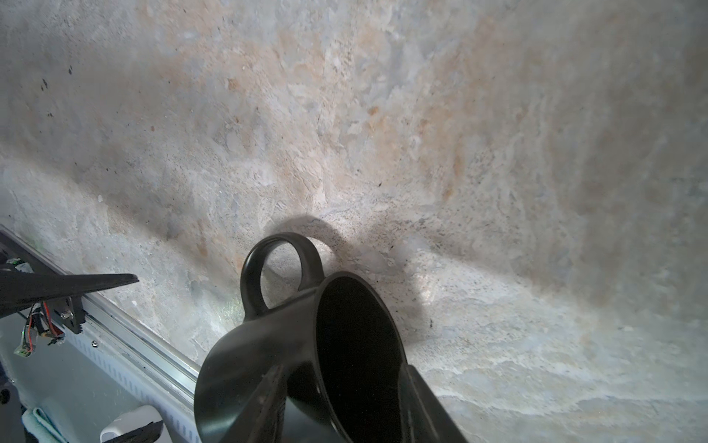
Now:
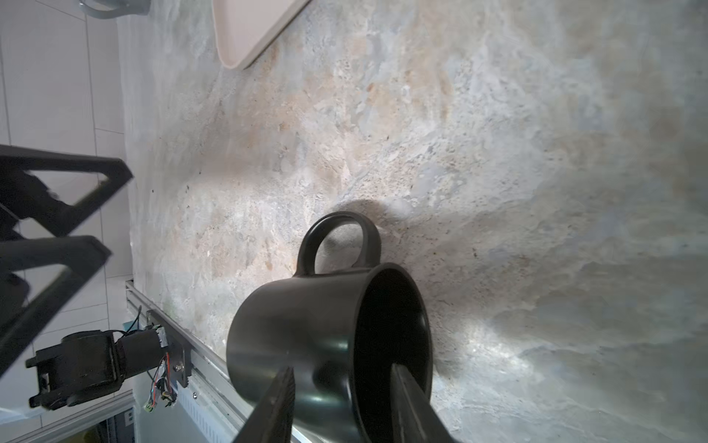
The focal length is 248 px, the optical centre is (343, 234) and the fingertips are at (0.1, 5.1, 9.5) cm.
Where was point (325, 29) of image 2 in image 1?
out of view
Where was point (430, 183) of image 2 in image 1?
[411, 252]
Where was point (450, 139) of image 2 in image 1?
[444, 222]
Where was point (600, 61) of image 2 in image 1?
[591, 226]
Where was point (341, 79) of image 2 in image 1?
[336, 73]
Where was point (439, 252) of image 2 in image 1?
[401, 312]
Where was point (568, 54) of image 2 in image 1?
[573, 205]
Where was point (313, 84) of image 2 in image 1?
[292, 52]
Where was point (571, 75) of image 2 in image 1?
[566, 225]
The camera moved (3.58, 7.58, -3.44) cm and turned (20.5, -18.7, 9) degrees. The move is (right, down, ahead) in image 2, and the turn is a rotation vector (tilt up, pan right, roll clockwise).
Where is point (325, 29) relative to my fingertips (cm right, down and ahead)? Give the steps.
Match in image 1: out of view, so can't triangulate
Depth ≈ 19.1 cm
Right of the camera ≈ -1.4 cm
Down from the camera ≈ -14.8 cm
From the fingertips = (right, down, depth) - fingertips = (-1.4, -14.8, 19.1) - (0.1, 5.1, 9.5) = (-1.5, -19.9, 9.6) cm
Between the fingers? no
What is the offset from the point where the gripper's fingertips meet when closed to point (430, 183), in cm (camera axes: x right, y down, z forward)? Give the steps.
Match in image 1: (411, 252)
Lens distortion: small
Corrected for the turn = (411, 252) rotated by (-20.5, 18.7, -9) degrees = (535, 338)
Disparity in y = 338 - 183 = 155 px
Pixels from centre = 338 - 234 = 104 px
Depth = (focal length × move down - pixels from centre × move ahead) / disparity = (248 × 7.58 - 104 × (-3.44)) / 155 = (1879.84 - (-357.76)) / 155 = 2237.6 / 155 = 14.4 cm
Right of the camera ≈ 5.1 cm
Down from the camera ≈ -2.8 cm
From the fingertips = (right, down, depth) - fingertips = (5.1, -2.8, 14.4) - (0.1, 5.1, 9.5) = (5.0, -7.9, 4.9) cm
Between the fingers? no
